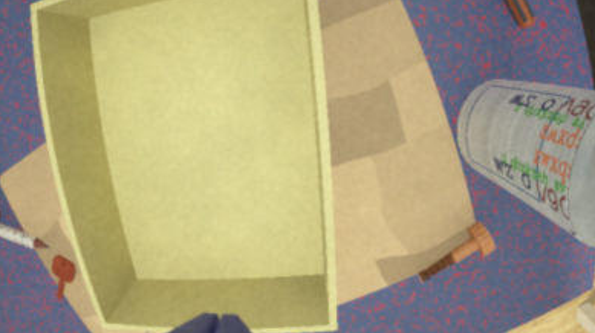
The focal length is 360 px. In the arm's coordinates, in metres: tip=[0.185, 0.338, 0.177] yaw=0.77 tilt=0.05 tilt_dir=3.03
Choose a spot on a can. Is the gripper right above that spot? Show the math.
Can: at (566, 153)
Going straight down, the gripper lands at: (260, 188)
Error right in the picture ≈ 0.129 m
Error up in the picture ≈ 0.049 m
Picture right, in the arm's axes = (cos(yaw), sin(yaw)) = (cos(0.77), sin(0.77)) = (0.718, 0.696)
Picture up, in the arm's axes = (-sin(yaw), cos(yaw)) = (-0.696, 0.718)
Move = error right × picture right + error up × picture up = 0.129 × (0.718, 0.696) + 0.049 × (-0.696, 0.718) = (0.059, 0.125) m
New position = tip + move = (0.185, 0.338) + (0.059, 0.125) = (0.244, 0.463) m
Length of the move = √(0.059² + 0.125²) = 0.138 m
Lined up (within 0.02 m)? 0.138 ≥ 0.02, so no
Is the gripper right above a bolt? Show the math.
Bolt: at (474, 243)
Going straight down, the gripper lands at: (260, 188)
Error right in the picture ≈ 0.148 m
Error up in the picture ≈ -0.037 m
Picture right, in the arm's axes = (cos(yaw), sin(yaw)) = (cos(0.77), sin(0.77)) = (0.718, 0.696)
Picture up, in the arm's axes = (-sin(yaw), cos(yaw)) = (-0.696, 0.718)
Move = error right × picture right + error up × picture up = 0.148 × (0.718, 0.696) + (-0.037) × (-0.696, 0.718) = (0.132, 0.076) m
New position = tip + move = (0.185, 0.338) + (0.132, 0.076) = (0.317, 0.414) m
Length of the move = √(0.132² + 0.076²) = 0.152 m
Lined up (within 0.02 m)? 0.152 ≥ 0.02, so no
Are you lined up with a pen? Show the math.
Pen: at (3, 231)
Going straight down, the gripper lands at: (260, 188)
Error right in the picture ≈ -0.227 m
Error up in the picture ≈ -0.043 m
Picture right, in the arm's axes = (cos(yaw), sin(yaw)) = (cos(0.77), sin(0.77)) = (0.718, 0.696)
Picture up, in the arm's axes = (-sin(yaw), cos(yaw)) = (-0.696, 0.718)
Move = error right × picture right + error up × picture up = -0.227 × (0.718, 0.696) + (-0.043) × (-0.696, 0.718) = (-0.133, -0.189) m
New position = tip + move = (0.185, 0.338) + (-0.133, -0.189) = (0.052, 0.149) m
Length of the move = √((-0.133)² + (-0.189)²) = 0.231 m
Lined up (within 0.02 m)? 0.231 ≥ 0.02, so no
